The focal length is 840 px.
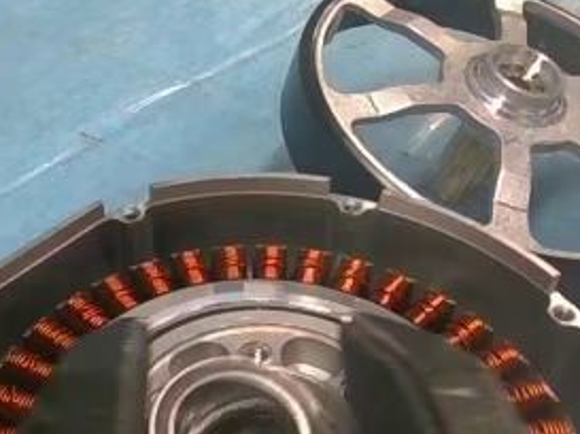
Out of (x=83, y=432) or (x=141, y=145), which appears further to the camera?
(x=141, y=145)

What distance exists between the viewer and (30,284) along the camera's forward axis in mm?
119

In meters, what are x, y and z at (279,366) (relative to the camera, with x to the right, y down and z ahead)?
(-0.001, 0.019, 0.104)

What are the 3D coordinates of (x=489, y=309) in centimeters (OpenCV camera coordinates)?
(2.6, 1.3, 11.7)

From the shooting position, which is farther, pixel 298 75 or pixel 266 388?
pixel 298 75

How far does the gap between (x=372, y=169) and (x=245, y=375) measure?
63mm

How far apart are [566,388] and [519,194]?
62mm

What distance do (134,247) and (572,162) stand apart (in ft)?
0.45

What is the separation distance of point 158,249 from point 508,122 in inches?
3.20

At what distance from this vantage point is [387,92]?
173 mm

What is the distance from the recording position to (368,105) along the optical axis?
0.17 m

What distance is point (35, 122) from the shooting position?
220 mm

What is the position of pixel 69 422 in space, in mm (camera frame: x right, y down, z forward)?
(-19, 18, 72)

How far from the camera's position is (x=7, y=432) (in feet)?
0.32

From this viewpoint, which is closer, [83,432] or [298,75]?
[83,432]

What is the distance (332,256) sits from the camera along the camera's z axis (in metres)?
0.12

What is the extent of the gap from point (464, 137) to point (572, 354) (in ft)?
0.33

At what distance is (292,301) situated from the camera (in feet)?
0.37

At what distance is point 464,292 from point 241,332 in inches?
1.26

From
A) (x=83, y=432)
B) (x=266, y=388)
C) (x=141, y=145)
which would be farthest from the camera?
(x=141, y=145)

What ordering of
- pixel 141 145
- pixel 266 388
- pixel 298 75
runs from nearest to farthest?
1. pixel 266 388
2. pixel 298 75
3. pixel 141 145

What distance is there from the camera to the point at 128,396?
77mm

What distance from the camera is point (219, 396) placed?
0.327 ft
